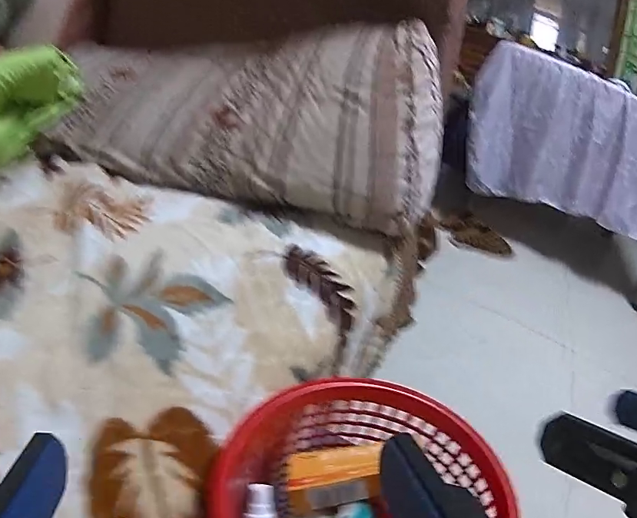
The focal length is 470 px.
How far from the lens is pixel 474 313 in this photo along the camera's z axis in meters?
1.338

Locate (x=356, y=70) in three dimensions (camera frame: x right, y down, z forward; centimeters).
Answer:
(6.0, -25.6, 60.9)

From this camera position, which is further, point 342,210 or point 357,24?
point 357,24

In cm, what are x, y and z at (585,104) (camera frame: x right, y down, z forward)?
(103.4, -59.5, 152.0)

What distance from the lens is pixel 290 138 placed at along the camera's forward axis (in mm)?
587

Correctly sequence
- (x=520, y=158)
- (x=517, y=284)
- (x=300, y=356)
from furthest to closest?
(x=520, y=158) > (x=517, y=284) > (x=300, y=356)

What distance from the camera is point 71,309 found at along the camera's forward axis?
363 millimetres

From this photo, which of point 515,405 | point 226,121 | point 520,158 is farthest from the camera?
point 520,158

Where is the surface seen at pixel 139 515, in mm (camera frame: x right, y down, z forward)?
(-102, 152, 236)

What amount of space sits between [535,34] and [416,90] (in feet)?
9.622

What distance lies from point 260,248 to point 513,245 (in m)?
1.591

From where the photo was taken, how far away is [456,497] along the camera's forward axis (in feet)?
0.288

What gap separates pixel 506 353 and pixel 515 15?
8.598 ft

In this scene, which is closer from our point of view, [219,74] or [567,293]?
[219,74]

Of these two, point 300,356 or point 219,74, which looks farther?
point 219,74

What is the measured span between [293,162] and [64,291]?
12.25 inches

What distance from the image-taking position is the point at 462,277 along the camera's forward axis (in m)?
1.508

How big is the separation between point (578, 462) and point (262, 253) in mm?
402

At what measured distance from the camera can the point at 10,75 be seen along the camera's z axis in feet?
1.839

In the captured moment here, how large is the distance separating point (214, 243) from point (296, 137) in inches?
7.10

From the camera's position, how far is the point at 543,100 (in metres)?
1.589

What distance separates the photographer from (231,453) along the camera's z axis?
271 mm

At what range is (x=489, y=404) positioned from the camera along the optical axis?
1.019 m
